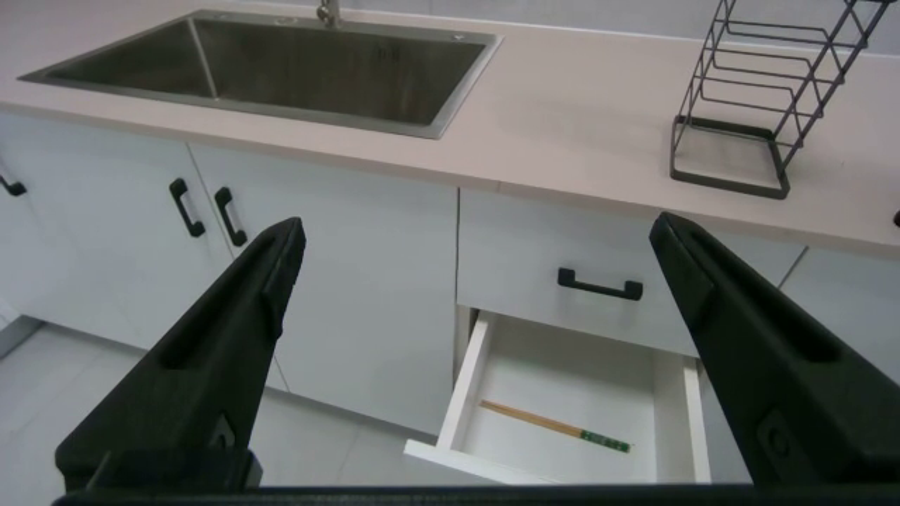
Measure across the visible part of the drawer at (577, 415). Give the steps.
Real size ≈ 32.5 cm
Endpoints: (454, 388), (704, 444)
Apparent size = √((704 - 454)² + (444 - 388)²) = 256 px
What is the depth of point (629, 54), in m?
0.83
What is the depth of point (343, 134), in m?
0.59
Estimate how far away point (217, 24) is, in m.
0.97
